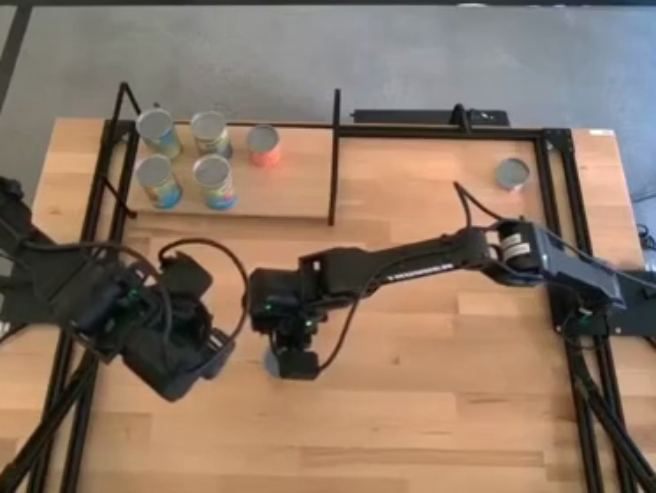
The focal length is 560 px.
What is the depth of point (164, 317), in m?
0.64
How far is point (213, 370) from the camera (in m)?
0.67
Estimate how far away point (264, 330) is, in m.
0.84
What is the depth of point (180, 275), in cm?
66.9
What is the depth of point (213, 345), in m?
0.67
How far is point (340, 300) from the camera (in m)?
0.76
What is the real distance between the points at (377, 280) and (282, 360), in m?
0.21
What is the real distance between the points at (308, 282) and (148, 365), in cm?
28.4
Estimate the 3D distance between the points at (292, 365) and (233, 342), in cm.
20.1
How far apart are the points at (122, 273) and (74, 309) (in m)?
0.05
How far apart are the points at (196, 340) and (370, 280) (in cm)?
23.8
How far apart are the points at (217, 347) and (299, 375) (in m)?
0.23
